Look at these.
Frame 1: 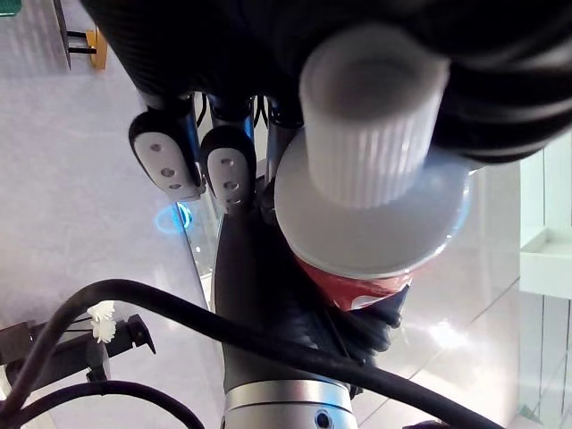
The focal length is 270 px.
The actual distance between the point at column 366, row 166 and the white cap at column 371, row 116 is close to 1.4 centimetres.
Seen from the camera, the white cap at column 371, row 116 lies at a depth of 5.3 centimetres.
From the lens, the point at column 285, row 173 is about 9.5 centimetres away.
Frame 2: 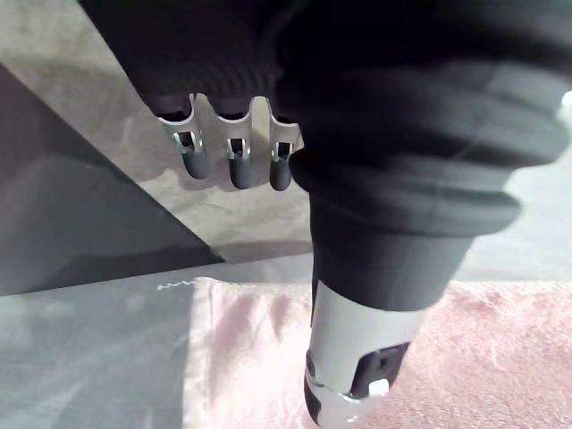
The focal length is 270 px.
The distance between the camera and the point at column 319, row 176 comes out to 6.0 centimetres.
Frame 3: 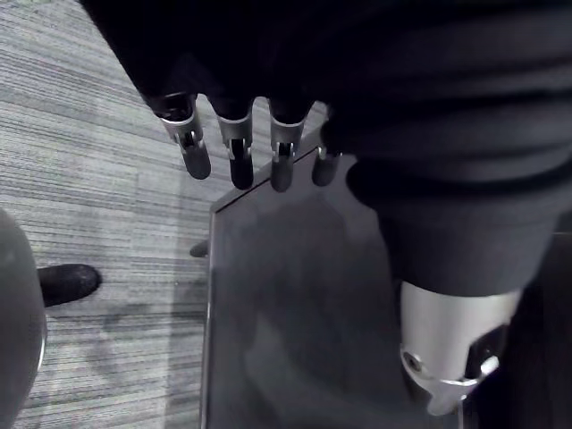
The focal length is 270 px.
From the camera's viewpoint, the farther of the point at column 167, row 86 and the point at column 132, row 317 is the point at column 132, row 317.
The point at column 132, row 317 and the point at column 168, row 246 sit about 15.3 centimetres from each other.
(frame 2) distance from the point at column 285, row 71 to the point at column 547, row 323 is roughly 23.3 centimetres
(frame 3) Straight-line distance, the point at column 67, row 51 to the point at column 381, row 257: 72.4 centimetres.
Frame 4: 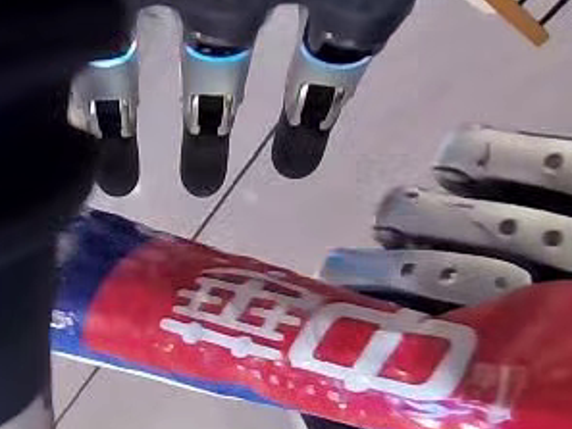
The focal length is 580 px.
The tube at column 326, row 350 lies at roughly 11.9 centimetres from the camera.
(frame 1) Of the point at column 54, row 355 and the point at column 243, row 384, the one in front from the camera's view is the point at column 243, row 384.
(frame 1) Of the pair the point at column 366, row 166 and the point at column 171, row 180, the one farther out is the point at column 171, row 180.
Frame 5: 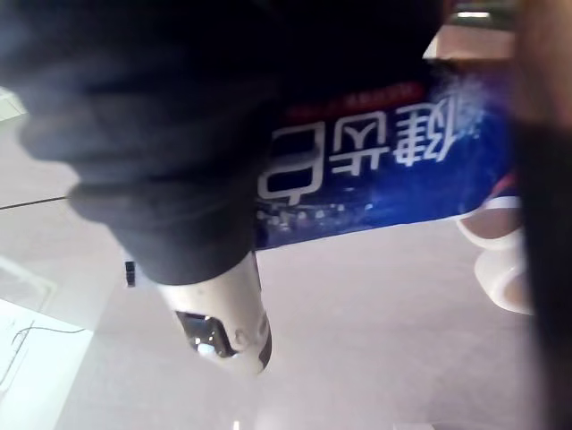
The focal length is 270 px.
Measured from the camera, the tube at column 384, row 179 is 8.2 centimetres away.
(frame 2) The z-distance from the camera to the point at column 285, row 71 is 6.2 centimetres.
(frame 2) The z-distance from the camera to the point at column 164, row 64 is 7.7 centimetres.
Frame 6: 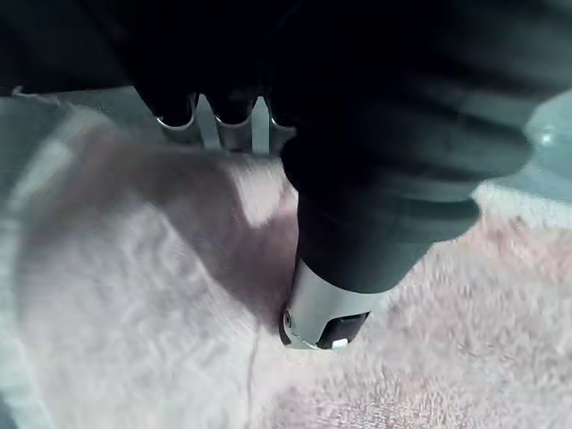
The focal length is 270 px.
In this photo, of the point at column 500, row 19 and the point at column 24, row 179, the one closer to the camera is the point at column 500, row 19.
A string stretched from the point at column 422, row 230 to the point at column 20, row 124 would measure 22.5 centimetres.
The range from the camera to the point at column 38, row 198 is 14.3 centimetres.
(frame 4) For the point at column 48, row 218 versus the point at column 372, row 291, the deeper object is the point at column 372, row 291.
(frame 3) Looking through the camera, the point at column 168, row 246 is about 58.1 centimetres away.
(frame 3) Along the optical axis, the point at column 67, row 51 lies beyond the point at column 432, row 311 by 46.4 centimetres.
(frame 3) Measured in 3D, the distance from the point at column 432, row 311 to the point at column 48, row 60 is 75.7 centimetres.
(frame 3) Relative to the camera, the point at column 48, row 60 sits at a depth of 51.5 centimetres.
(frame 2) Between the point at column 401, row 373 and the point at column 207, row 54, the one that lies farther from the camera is the point at column 401, row 373.
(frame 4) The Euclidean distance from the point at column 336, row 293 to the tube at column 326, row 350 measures 1.4 centimetres.
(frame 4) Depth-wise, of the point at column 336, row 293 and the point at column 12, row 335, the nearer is the point at column 12, row 335.
